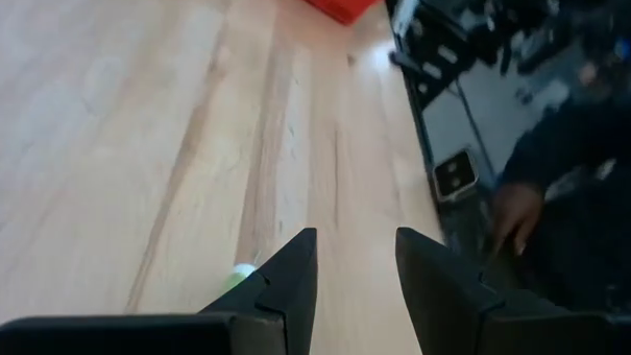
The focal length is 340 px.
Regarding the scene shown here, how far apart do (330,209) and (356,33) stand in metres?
0.297

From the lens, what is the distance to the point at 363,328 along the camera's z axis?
0.716ft

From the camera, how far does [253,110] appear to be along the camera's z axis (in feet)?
0.909

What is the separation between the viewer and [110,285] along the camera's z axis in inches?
6.39

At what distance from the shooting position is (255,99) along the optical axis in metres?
0.285

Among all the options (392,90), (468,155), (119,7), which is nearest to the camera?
(119,7)

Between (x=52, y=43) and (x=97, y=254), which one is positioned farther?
(x=52, y=43)

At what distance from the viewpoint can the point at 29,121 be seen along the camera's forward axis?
0.604 feet

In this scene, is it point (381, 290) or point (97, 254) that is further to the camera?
point (381, 290)

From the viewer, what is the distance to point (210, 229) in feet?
0.665

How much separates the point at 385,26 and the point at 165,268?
19.23 inches

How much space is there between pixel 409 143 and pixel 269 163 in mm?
184

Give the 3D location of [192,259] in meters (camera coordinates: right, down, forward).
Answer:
(-0.068, 0.046, 0.188)

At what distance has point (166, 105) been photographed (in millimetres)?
235

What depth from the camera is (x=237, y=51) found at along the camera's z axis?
1.008 feet

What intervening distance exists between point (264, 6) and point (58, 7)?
0.197 metres

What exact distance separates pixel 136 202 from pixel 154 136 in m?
0.049

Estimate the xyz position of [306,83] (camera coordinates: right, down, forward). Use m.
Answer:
(-0.009, -0.093, 0.336)

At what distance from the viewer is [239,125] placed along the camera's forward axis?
0.260 meters

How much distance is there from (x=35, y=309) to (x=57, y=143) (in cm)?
8.7

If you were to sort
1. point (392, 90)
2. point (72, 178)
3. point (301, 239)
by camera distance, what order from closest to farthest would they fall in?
point (301, 239), point (72, 178), point (392, 90)

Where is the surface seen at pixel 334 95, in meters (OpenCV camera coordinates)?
(0.019, -0.084, 0.348)

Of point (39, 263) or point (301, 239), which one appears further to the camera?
point (39, 263)
